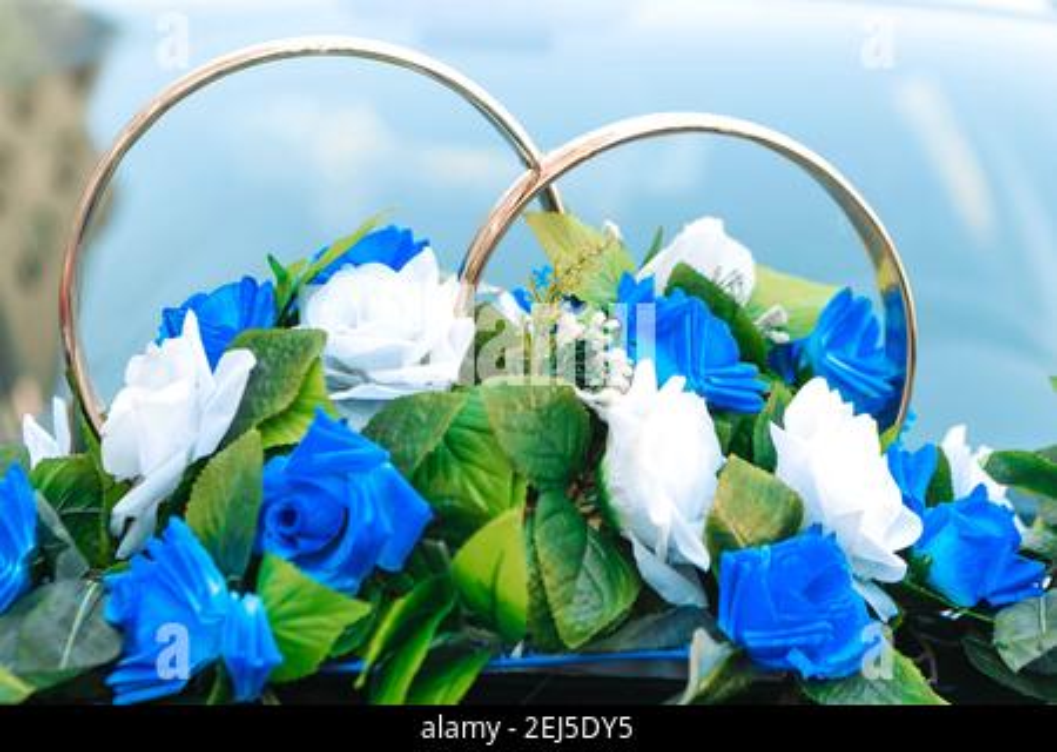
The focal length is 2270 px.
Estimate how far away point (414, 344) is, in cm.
109.8
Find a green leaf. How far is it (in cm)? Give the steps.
Pixel: (581, 572)
Edge pixels: (548, 492), (604, 630)
Apparent size = sqrt((604 - 548)^2 + (630 - 492)^2) = 149 px
True size: about 6.8 cm
Depth = focal length * true size / apparent size = 2270 * 6.8 / 149 = 103.6 cm
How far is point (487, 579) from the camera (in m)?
1.02
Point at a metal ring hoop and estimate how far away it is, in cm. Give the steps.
Pixel: (210, 78)
Edge pixels: (64, 257), (445, 64)
Apparent size = sqrt((445 - 64)^2 + (257 - 64)^2) = 427 px
True size: about 22.0 cm
Depth = focal length * true size / apparent size = 2270 * 22.0 / 427 = 117.0 cm
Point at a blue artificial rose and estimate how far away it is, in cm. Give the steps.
Pixel: (339, 508)
Edge pixels: (273, 459), (405, 558)
Apparent size = sqrt((405 - 273)^2 + (558 - 459)^2) = 165 px
True size: about 7.4 cm
Depth = focal length * true size / apparent size = 2270 * 7.4 / 165 = 101.8 cm
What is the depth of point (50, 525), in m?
1.09
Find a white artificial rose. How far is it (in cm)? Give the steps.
Pixel: (167, 424)
Edge pixels: (118, 555), (196, 318)
Apparent size = sqrt((196 - 118)^2 + (555 - 318)^2) = 250 px
True size: about 11.7 cm
Depth = focal length * true size / apparent size = 2270 * 11.7 / 250 = 106.2 cm
